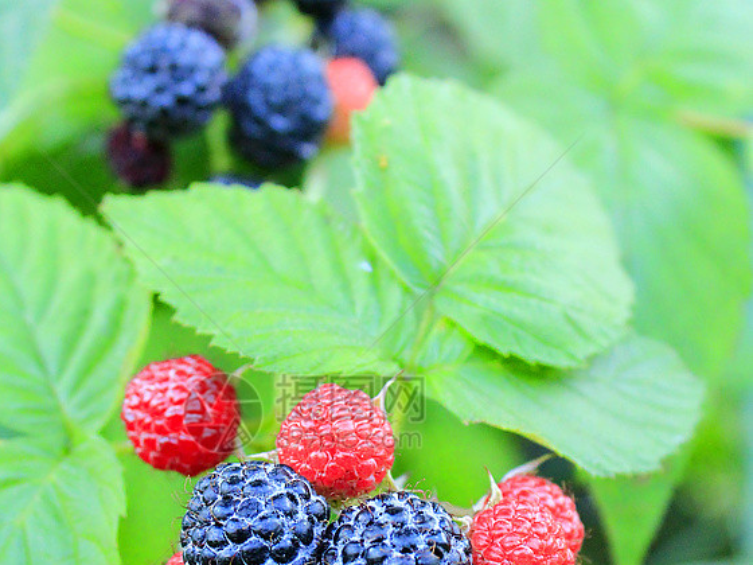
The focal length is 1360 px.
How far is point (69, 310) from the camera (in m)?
0.15
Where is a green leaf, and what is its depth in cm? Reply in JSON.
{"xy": [264, 277], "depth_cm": 13.2}
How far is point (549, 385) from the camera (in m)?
0.13
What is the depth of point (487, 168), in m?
0.15
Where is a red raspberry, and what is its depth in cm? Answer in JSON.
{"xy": [182, 415], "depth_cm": 12.6}
